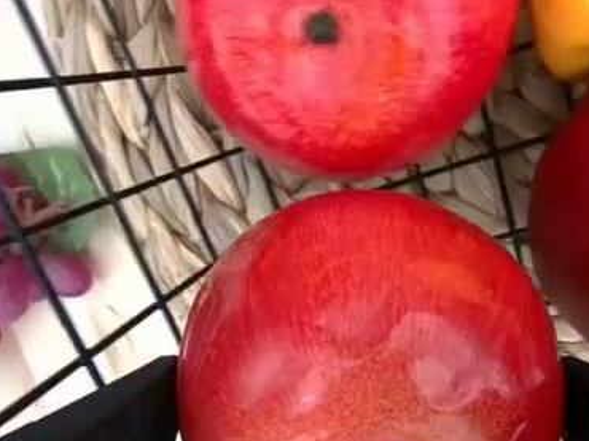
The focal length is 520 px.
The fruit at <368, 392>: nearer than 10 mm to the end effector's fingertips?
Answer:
No
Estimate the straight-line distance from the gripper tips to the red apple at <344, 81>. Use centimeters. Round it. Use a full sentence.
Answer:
From the end effector fingertips to the red apple at <344, 81> it is 6 cm.
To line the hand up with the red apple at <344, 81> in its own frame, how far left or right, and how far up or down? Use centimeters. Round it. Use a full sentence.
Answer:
In the gripper frame, pointing the fingers straight at the red apple at <344, 81> calls for a shift of 1 cm to the left and 6 cm up.
